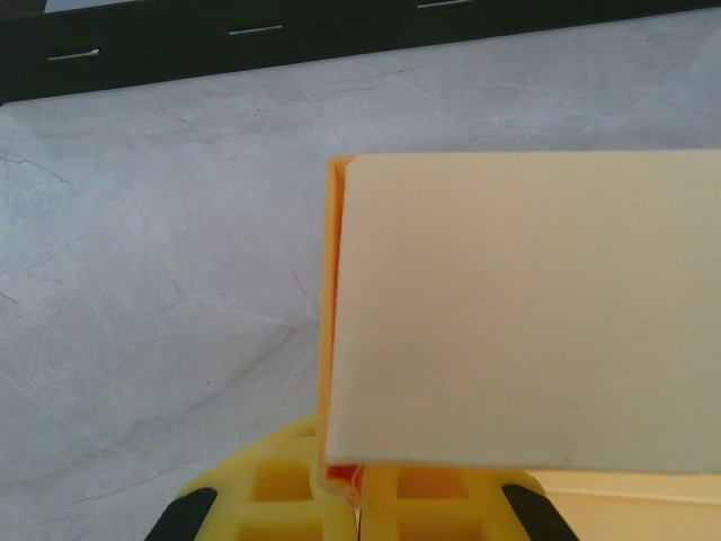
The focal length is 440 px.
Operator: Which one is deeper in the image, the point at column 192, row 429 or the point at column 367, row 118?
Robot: the point at column 367, row 118
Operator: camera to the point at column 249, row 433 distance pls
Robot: 144 mm
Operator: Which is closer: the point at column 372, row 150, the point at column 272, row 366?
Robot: the point at column 272, row 366
